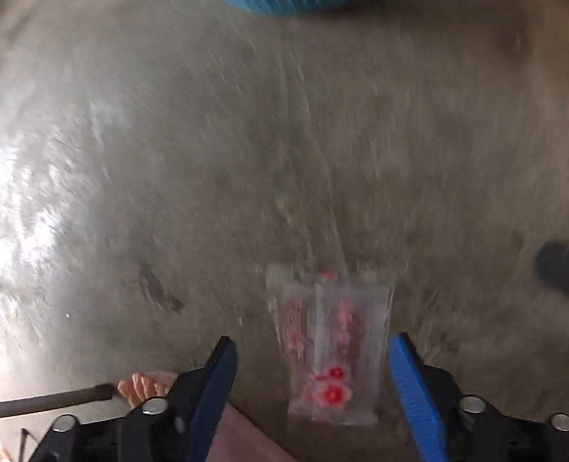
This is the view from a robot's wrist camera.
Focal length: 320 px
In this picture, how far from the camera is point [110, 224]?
11.1 in
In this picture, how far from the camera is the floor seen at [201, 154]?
9.8 in
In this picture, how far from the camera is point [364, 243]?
8.9 in
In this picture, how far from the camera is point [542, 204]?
7.3 in
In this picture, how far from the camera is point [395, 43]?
8.1 in
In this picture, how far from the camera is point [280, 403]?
10.0 in
